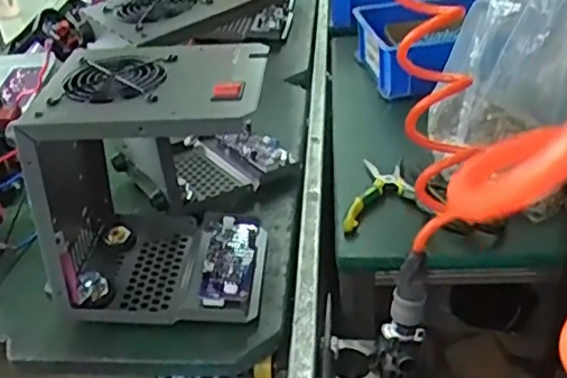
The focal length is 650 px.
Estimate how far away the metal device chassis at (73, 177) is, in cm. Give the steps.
Edge pixels: (139, 48), (139, 324)
Actual span ≈ 25.5 cm
Apparent span = 324 − 48 = 276 px
Distance from the camera = focal length × actual span / apparent span = 650 × 25.5 / 276 = 60.1 cm
